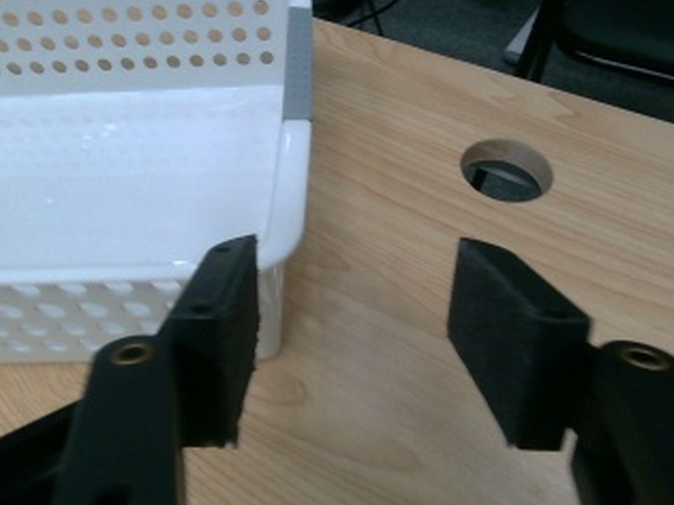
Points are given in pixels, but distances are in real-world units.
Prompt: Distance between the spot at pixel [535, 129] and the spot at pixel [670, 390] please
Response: Estimated: 9.9 in.

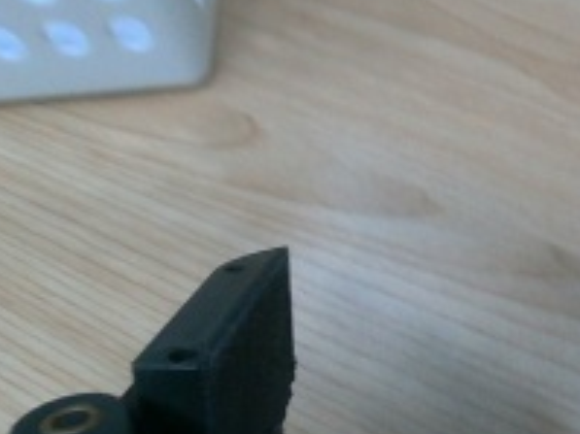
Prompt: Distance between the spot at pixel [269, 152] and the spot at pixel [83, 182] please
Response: Estimated: 1.8 in.

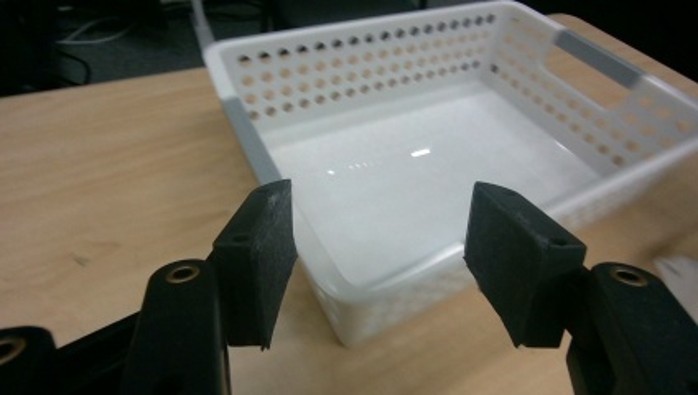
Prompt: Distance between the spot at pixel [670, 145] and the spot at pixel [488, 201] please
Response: Estimated: 10.5 in.

